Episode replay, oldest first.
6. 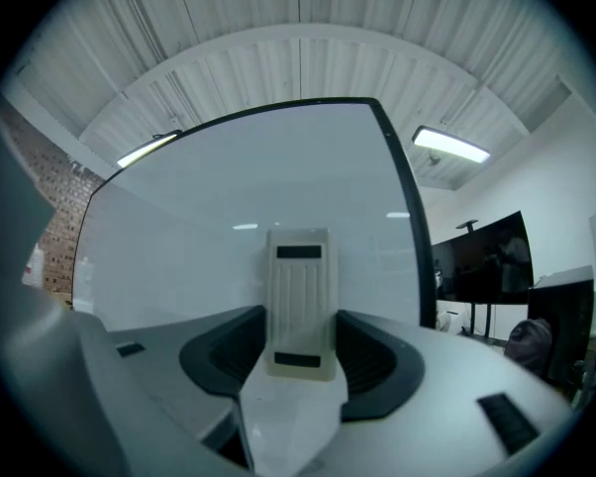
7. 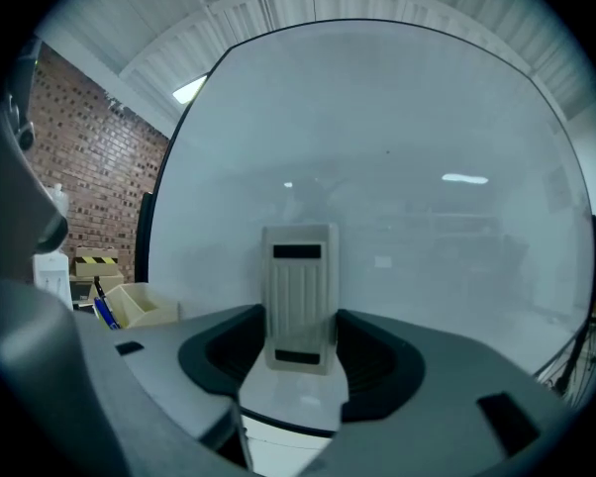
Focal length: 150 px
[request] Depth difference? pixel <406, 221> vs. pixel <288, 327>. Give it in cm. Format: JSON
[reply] {"answer_cm": 2.6}
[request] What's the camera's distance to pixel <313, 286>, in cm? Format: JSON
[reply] {"answer_cm": 9.0}
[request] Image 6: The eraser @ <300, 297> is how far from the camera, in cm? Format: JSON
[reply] {"answer_cm": 10.3}
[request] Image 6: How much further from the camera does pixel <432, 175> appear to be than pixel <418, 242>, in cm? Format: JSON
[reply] {"answer_cm": 185.2}
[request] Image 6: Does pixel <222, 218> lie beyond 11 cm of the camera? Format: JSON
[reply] {"answer": true}
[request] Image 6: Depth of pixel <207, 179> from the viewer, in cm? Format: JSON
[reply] {"answer_cm": 18.4}
